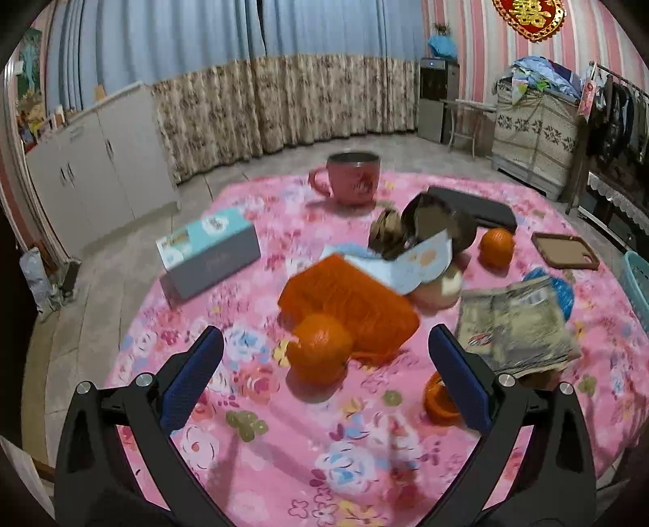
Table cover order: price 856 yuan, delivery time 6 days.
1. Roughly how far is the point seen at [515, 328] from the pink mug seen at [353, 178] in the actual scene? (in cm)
about 27 centimetres
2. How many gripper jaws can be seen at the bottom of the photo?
Two jaws
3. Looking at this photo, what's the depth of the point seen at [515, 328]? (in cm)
about 14 centimetres
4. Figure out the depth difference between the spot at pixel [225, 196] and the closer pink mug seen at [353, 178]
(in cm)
about 10 centimetres
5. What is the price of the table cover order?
The table cover order costs 856 yuan.
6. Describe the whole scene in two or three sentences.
A table with a pink floral cover holds a mug, oranges, an orange cloth-like item, a box and various other objects. Around it is a tiled room with curtains, white cabinets and a rack of dark clothes. A black gripper reaches in from the bottom of the view.
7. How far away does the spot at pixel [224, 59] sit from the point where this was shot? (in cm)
about 145 centimetres
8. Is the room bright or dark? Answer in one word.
Bright
